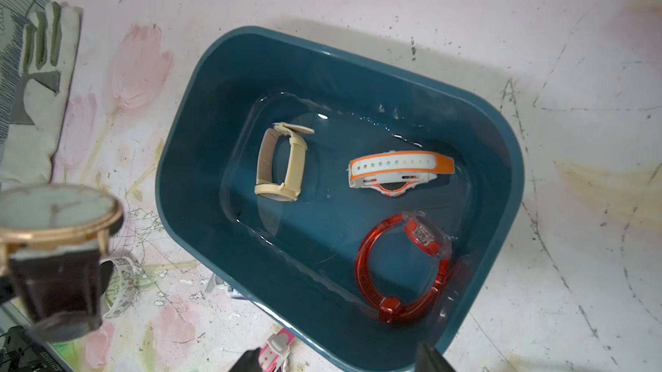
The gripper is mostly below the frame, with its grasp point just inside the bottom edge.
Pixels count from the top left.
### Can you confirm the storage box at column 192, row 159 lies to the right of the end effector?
no

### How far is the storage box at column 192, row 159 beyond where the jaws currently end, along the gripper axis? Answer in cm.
That'd be 16.3 cm.

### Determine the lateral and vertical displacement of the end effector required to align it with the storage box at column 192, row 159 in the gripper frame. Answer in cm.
You'd move 13.1 cm to the left and 2.9 cm up.

